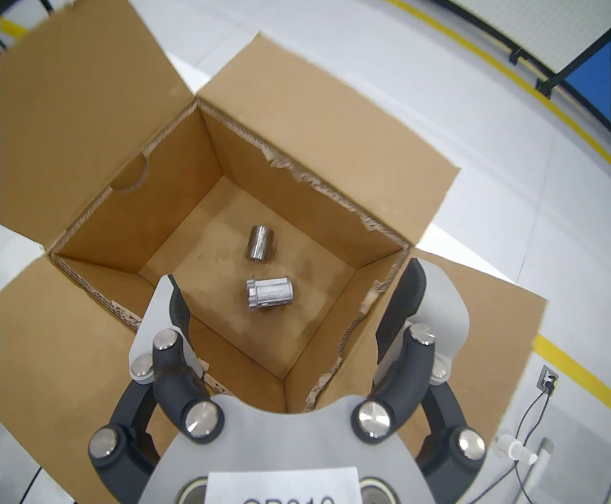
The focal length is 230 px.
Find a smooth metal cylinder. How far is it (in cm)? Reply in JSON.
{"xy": [260, 243], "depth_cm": 35.8}
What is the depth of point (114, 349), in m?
0.195
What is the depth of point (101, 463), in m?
0.060
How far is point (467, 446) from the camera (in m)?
0.061
